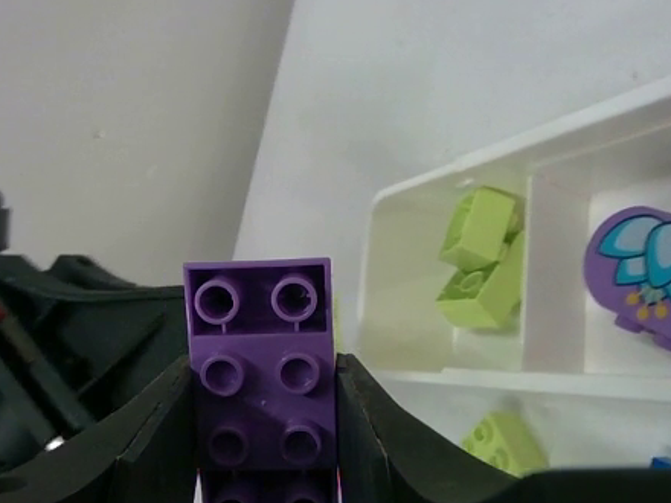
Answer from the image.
- farther object (the point at (234, 115) | the point at (650, 456)): The point at (234, 115)
- real distance the point at (592, 429) to the point at (284, 49): 21 inches
- more remote of the point at (284, 49) and the point at (592, 429): The point at (284, 49)
- distance from camera to the point at (471, 28): 15 inches
- the point at (305, 246) farther than the point at (659, 40) by: 10 inches
- the point at (650, 456) / the point at (471, 28) distance: 10 inches
- the point at (659, 40) to the point at (305, 246) straight line: 13 inches
